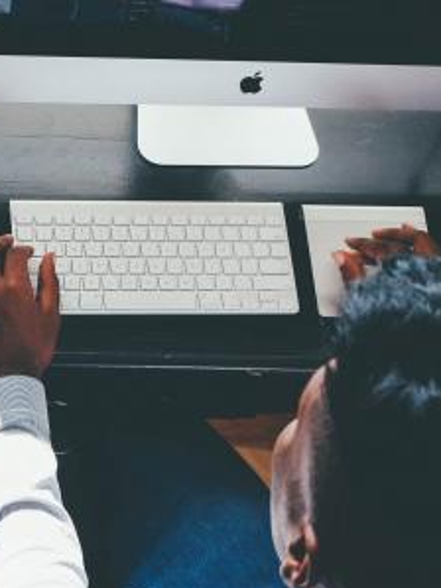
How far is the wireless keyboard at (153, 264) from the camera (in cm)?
124.9
